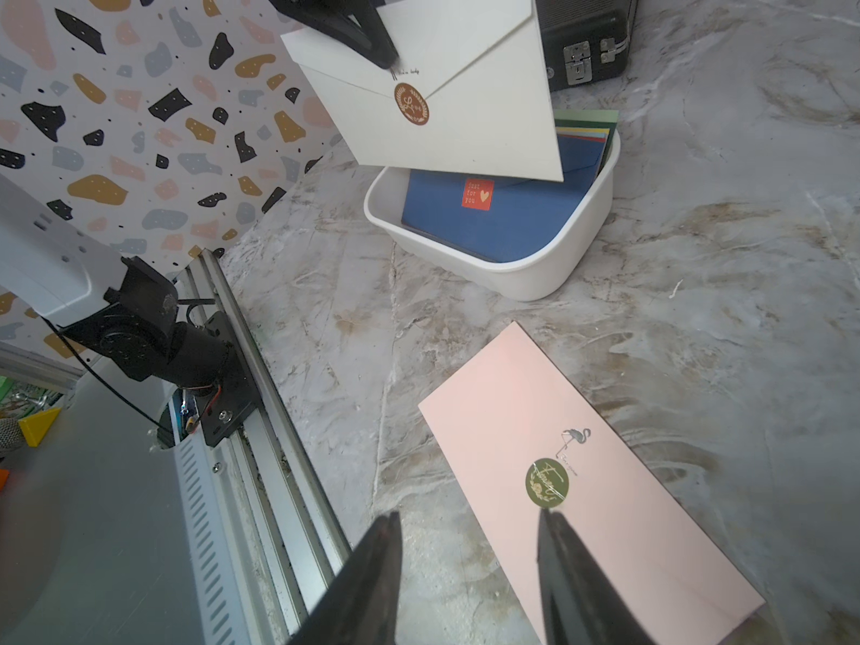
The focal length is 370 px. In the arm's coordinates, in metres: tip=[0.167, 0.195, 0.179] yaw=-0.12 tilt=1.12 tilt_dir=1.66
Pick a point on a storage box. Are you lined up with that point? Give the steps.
Storage box: at (526, 279)
Spot straight below the gripper: (578, 570)
Offset right in the picture ≈ -0.003 m
Offset up in the picture ≈ 0.176 m
Picture right, in the arm's axes = (cos(yaw), sin(yaw)) = (cos(-0.12), sin(-0.12)) = (0.993, -0.120)
Picture up, in the arm's axes = (-sin(yaw), cos(yaw)) = (0.120, 0.993)
Move = offset right · picture right + offset up · picture up = -0.003 · (0.993, -0.120) + 0.176 · (0.120, 0.993) = (0.018, 0.175) m
Goal = tip + move = (0.167, 0.195) + (0.018, 0.175) = (0.185, 0.370) m
Distance to move = √(0.018² + 0.175²) = 0.176 m
Lined up (within 0.02 m)? 0.176 ≥ 0.02, so no
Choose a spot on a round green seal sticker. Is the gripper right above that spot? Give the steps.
Round green seal sticker: at (548, 476)
Spot straight below the gripper: (578, 570)
Offset right in the picture ≈ -0.011 m
Offset up in the picture ≈ 0.051 m
Picture right, in the arm's axes = (cos(yaw), sin(yaw)) = (cos(-0.12), sin(-0.12)) = (0.993, -0.120)
Picture up, in the arm's axes = (-sin(yaw), cos(yaw)) = (0.120, 0.993)
Move = offset right · picture right + offset up · picture up = -0.011 · (0.993, -0.120) + 0.051 · (0.120, 0.993) = (-0.005, 0.052) m
Goal = tip + move = (0.167, 0.195) + (-0.005, 0.052) = (0.162, 0.247) m
Distance to move = √((-0.005)² + 0.052²) = 0.052 m
Lined up (within 0.02 m)? 0.052 ≥ 0.02, so no
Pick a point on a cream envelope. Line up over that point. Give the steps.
Cream envelope: at (468, 116)
Spot straight below the gripper: (578, 570)
Offset right in the picture ≈ -0.013 m
Offset up in the picture ≈ 0.241 m
Picture right, in the arm's axes = (cos(yaw), sin(yaw)) = (cos(-0.12), sin(-0.12)) = (0.993, -0.120)
Picture up, in the arm's axes = (-sin(yaw), cos(yaw)) = (0.120, 0.993)
Move = offset right · picture right + offset up · picture up = -0.013 · (0.993, -0.120) + 0.241 · (0.120, 0.993) = (0.016, 0.241) m
Goal = tip + move = (0.167, 0.195) + (0.016, 0.241) = (0.183, 0.436) m
Distance to move = √(0.016² + 0.241²) = 0.242 m
Lined up already (within 0.02 m)? 0.242 ≥ 0.02, so no
